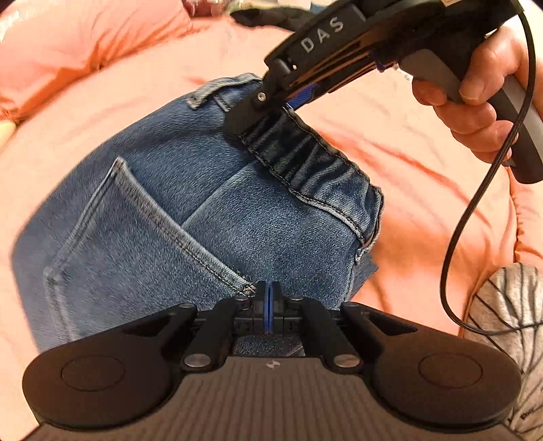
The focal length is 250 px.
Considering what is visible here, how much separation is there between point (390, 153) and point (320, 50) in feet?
0.859

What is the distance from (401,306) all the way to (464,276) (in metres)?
0.110

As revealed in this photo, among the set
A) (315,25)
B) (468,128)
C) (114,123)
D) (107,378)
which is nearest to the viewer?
(107,378)

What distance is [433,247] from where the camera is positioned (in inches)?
9.94

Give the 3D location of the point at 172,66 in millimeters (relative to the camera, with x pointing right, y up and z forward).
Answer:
(-213, 332, 407)

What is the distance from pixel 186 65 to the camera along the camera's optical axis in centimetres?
41.0

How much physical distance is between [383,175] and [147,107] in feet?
1.192

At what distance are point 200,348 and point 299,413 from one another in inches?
1.34

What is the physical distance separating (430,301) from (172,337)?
0.247 m

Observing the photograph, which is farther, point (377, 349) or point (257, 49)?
point (257, 49)

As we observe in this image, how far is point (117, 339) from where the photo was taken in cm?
6.2

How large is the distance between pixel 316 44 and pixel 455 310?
28.0 cm

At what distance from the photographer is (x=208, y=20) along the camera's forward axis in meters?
0.620

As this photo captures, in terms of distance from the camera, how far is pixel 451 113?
0.119 meters

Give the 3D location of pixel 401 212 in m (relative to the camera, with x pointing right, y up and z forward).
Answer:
(0.148, 0.019, 0.272)

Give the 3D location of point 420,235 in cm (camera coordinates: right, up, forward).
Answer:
(16.9, -0.8, 26.0)

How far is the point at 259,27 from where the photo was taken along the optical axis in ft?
1.921

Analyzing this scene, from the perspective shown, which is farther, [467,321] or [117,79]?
[117,79]

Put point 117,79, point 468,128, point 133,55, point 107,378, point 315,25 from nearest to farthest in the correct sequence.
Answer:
point 107,378
point 315,25
point 468,128
point 117,79
point 133,55

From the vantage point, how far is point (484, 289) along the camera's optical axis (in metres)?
0.217

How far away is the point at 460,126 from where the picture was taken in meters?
0.119

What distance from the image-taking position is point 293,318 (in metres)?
0.096

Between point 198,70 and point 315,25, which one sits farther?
point 198,70
